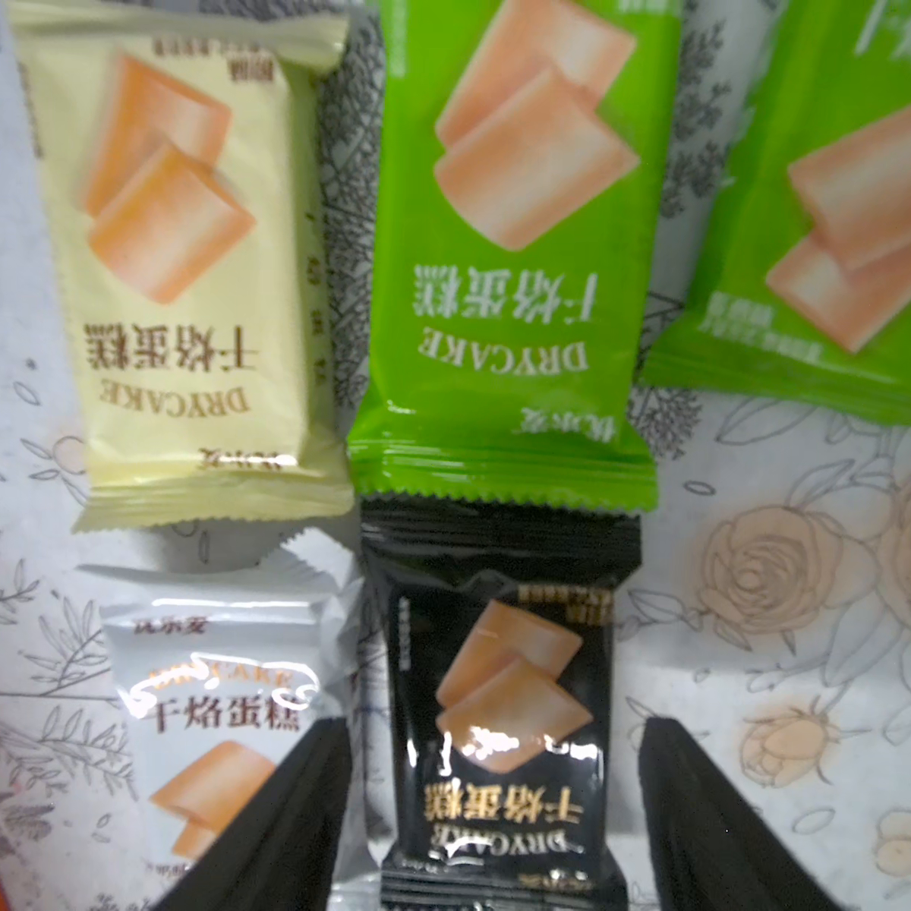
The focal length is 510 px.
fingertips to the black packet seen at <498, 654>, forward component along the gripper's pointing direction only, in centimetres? 0.8 cm
